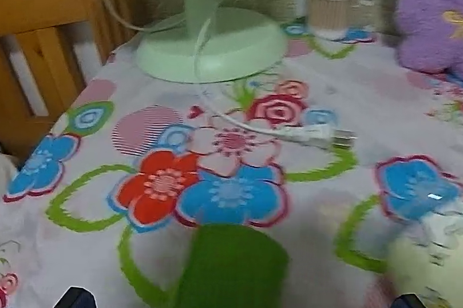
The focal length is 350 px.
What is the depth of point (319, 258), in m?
0.20
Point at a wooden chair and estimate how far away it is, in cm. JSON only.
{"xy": [7, 44], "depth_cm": 50.0}
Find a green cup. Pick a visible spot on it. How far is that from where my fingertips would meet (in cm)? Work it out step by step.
Where the fingertips would meet: pixel (238, 282), depth ≈ 13.1 cm
Green cup: pixel (230, 287), depth ≈ 14.4 cm
Ahead = object depth − fingertip depth = 14.4 − 13.1 = 1.3 cm
Right of the fingertips ≈ -0.3 cm
Down from the fingertips ≈ 0.5 cm
Distance = √(ahead² + right² + down²) = √(1.3² + (-0.3)² + 0.5²) = 1.4 cm
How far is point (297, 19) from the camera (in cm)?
42.5
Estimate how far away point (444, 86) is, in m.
0.33
